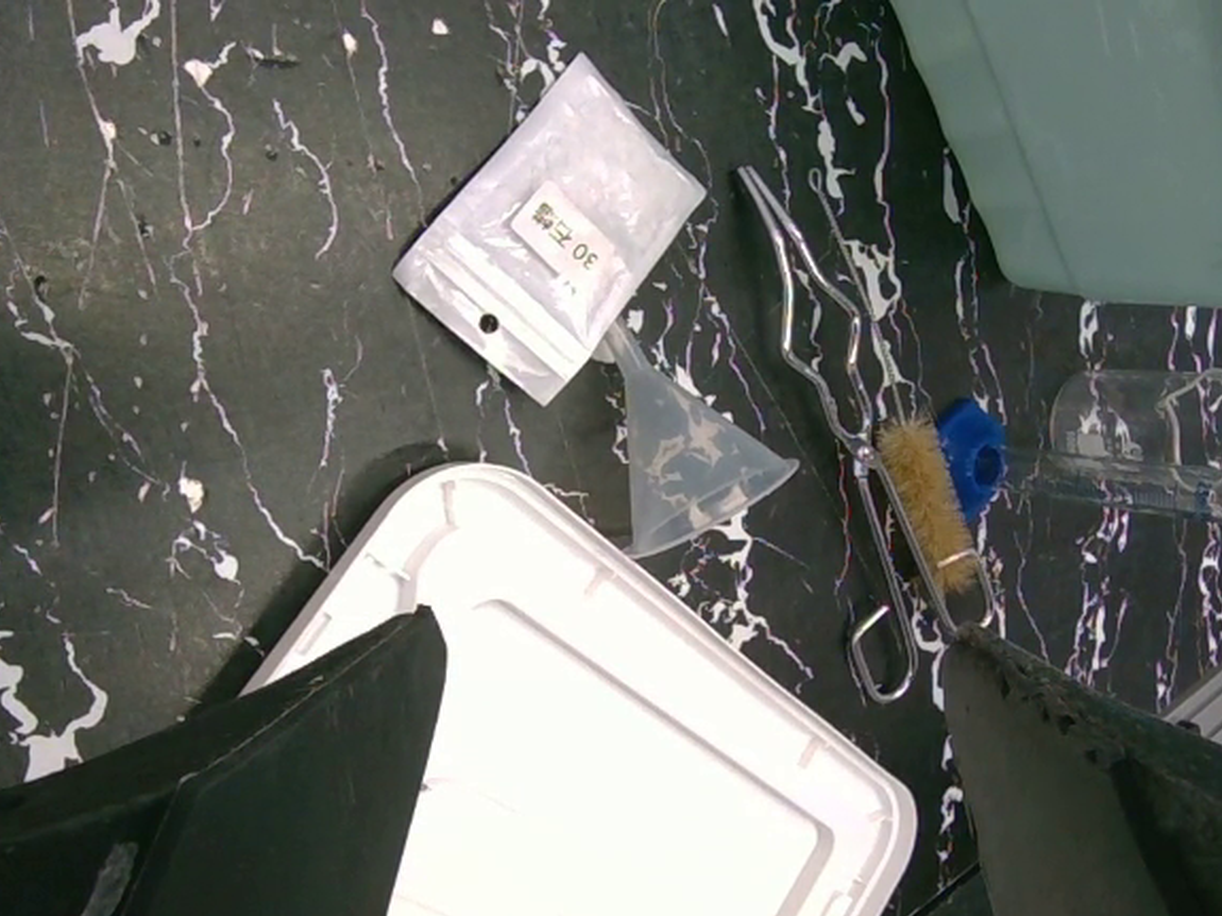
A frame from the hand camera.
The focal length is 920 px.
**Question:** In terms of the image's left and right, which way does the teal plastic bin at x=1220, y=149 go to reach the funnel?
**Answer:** Left

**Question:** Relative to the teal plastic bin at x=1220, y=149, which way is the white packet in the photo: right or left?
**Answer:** Left

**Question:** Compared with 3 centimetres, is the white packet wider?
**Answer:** Yes

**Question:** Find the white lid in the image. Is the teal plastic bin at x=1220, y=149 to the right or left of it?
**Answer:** Right

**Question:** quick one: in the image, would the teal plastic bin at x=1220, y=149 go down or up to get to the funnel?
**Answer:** Down

